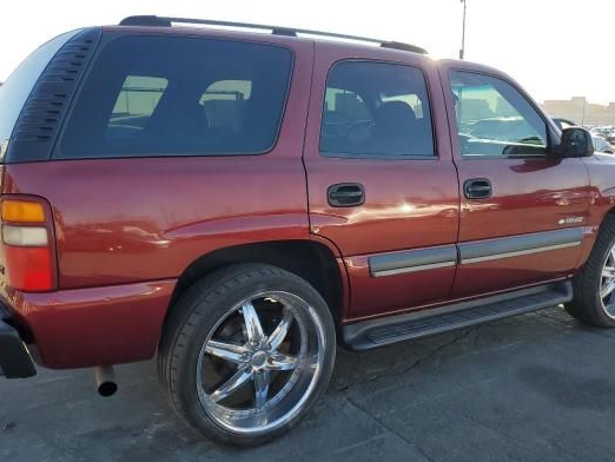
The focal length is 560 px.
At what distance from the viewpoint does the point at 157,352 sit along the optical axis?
253 centimetres

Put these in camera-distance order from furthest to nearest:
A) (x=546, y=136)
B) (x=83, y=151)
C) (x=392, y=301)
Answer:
(x=546, y=136)
(x=392, y=301)
(x=83, y=151)

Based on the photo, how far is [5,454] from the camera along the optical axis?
2547mm

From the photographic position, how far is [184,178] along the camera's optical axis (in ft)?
7.64

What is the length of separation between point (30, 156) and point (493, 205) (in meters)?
2.42

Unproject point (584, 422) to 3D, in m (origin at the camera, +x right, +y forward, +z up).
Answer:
(1.41, 2.85, -0.98)

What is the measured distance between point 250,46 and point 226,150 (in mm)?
549

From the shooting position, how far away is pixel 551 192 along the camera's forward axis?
3.57 meters

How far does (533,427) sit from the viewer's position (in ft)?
9.21

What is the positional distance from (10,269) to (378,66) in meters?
2.06

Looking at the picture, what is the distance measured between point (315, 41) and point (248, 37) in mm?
372

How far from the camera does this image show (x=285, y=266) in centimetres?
288

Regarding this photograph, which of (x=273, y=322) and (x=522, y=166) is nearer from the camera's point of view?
(x=273, y=322)

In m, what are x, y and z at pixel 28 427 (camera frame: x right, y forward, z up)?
(-1.38, 2.78, -0.97)

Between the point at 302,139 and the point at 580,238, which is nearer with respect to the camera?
the point at 302,139

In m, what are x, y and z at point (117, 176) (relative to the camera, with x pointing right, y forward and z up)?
(-0.75, 2.21, 0.22)

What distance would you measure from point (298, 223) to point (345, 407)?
1.09 m

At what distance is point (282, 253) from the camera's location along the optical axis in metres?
2.82

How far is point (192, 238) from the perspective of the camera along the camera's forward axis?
7.70 feet

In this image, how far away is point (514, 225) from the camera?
134 inches

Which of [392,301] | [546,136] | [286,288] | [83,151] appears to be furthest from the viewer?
[546,136]

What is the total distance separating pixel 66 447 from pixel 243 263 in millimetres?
1183

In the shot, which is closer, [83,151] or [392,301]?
[83,151]
